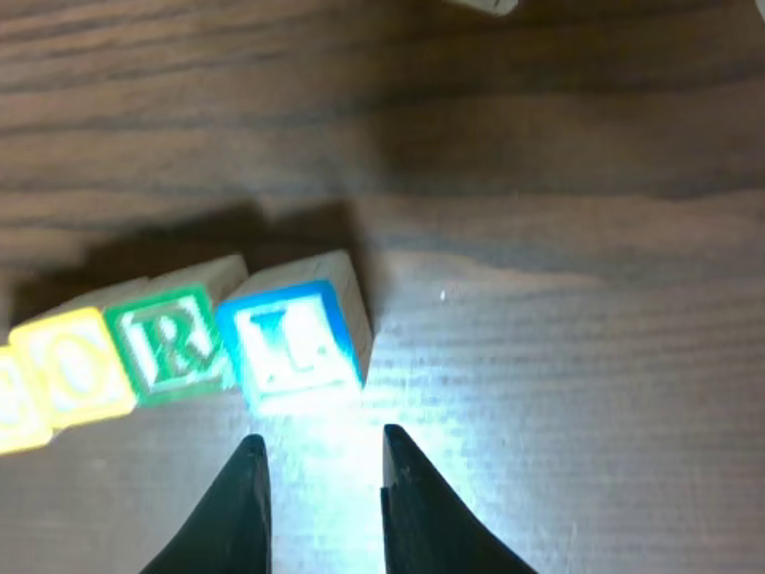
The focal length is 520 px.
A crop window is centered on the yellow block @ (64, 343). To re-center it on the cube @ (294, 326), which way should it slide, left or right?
Right.

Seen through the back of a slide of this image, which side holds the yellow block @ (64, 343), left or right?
Right.

